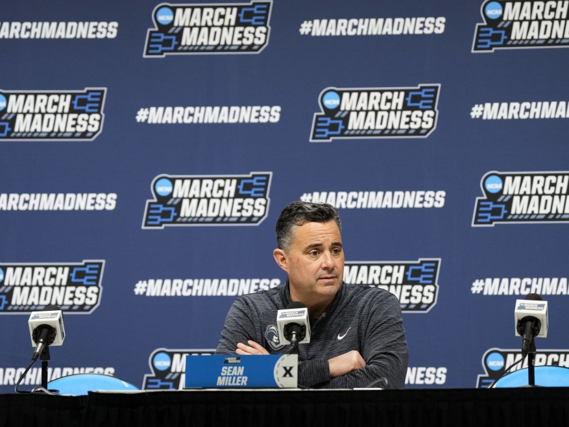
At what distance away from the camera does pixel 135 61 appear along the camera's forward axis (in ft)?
33.7

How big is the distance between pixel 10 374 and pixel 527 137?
348 centimetres

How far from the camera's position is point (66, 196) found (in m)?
10.0

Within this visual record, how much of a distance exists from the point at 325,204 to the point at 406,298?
2953mm

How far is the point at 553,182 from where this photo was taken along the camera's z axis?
9.56 meters

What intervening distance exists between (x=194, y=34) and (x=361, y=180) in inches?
57.8

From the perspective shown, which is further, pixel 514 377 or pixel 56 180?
pixel 56 180

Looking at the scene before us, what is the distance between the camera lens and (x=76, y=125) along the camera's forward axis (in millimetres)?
10202

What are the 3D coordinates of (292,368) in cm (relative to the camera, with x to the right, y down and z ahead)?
(2, 46, 474)

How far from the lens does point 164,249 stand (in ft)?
32.5

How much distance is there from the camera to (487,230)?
9604 mm

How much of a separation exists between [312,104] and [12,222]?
204cm

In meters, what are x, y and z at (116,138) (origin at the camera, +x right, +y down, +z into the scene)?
(-1.07, -0.48, 10.13)

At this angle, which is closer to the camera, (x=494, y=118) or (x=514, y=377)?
(x=514, y=377)

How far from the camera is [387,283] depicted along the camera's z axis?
31.5 feet

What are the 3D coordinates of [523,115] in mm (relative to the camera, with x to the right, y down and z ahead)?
(1469, -603, 9735)

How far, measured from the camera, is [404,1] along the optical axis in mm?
10047

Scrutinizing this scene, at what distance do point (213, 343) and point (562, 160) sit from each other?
2390mm

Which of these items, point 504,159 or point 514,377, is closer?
point 514,377

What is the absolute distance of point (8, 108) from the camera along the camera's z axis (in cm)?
1025

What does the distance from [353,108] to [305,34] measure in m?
0.61
